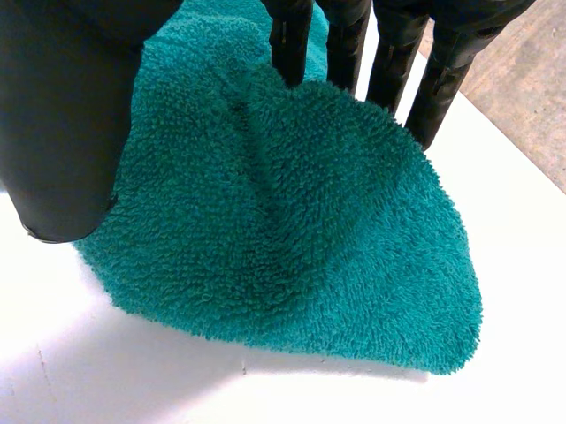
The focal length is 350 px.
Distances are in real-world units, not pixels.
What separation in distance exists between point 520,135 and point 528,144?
0.020 m

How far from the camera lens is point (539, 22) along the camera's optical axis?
1.824 feet

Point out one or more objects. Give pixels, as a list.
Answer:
- towel (292, 230)

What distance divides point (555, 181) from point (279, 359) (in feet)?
2.075

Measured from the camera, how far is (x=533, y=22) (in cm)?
56.1

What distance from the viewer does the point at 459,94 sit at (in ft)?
2.072

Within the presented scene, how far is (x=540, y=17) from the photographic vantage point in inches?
21.81

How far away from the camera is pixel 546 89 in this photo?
0.561m

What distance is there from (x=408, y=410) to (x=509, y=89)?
63.3 centimetres

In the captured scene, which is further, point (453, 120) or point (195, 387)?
point (453, 120)

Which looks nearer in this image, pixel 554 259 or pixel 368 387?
pixel 368 387

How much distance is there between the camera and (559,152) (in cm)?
56.0

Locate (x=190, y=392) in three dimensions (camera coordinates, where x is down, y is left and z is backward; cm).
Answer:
(6.6, 3.2, -12.5)

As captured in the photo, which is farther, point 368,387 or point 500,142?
point 500,142

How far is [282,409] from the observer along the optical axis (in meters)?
0.132

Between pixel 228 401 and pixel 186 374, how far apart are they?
0.019m

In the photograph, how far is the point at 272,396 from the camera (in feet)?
0.436

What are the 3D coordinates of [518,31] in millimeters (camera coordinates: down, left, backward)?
(-298, -399, -577)
